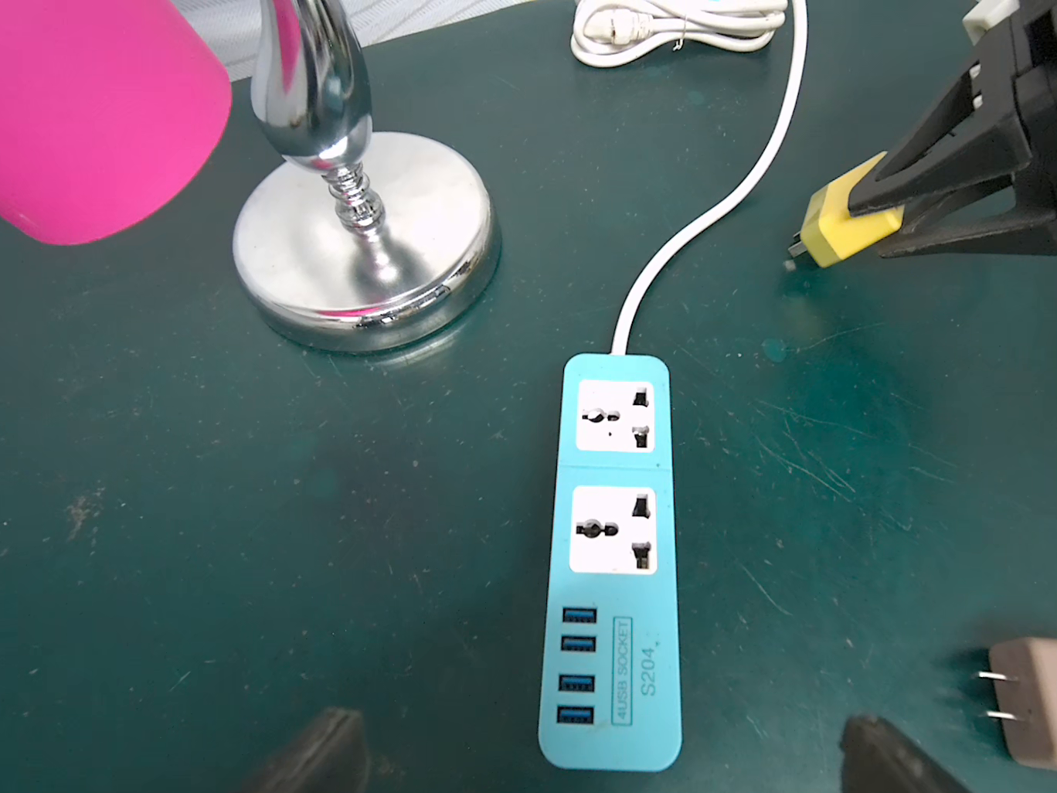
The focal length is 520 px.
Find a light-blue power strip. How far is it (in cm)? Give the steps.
Position in the image: (612, 561)
Edge pixels: (609, 769), (621, 356)
Size in the image = √((621 − 609)² + (769 − 356)²) = 413 px
Actual size ≈ 15.2 cm
Depth = focal length × actual size / size in the image = 520 × 15.2 / 413 = 19.1 cm
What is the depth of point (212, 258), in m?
0.300
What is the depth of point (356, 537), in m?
0.230
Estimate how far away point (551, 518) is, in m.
0.235
